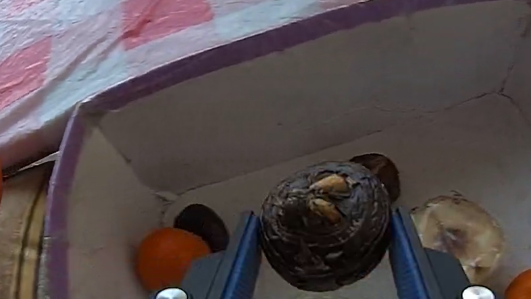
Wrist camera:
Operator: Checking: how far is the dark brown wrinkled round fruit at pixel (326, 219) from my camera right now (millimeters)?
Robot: Approximately 108 millimeters.
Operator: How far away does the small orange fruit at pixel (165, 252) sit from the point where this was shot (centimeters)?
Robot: Approximately 20 centimeters.
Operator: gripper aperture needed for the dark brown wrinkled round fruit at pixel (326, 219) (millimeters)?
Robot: Approximately 36 millimeters.
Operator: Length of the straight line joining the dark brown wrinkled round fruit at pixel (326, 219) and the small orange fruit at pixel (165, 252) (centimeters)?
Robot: Approximately 13 centimeters.
